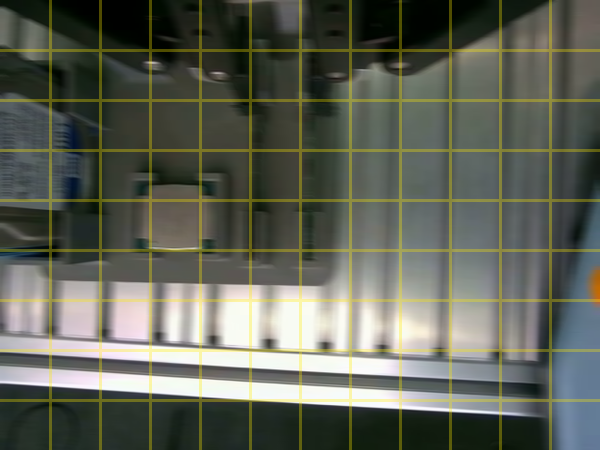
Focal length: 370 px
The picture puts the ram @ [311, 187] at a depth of 23.0 cm.
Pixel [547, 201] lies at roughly 25.3 cm from the camera.
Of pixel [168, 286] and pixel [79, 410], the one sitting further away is pixel [79, 410].
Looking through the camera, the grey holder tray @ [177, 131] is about 25.8 cm away.
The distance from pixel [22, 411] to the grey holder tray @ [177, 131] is 138.1 cm.
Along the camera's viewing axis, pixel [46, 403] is 115.8 cm out.
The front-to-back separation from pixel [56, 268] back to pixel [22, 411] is 90.2 cm.
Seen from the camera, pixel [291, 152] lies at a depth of 25.4 cm.
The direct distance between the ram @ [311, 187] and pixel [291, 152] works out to 3.8 cm.
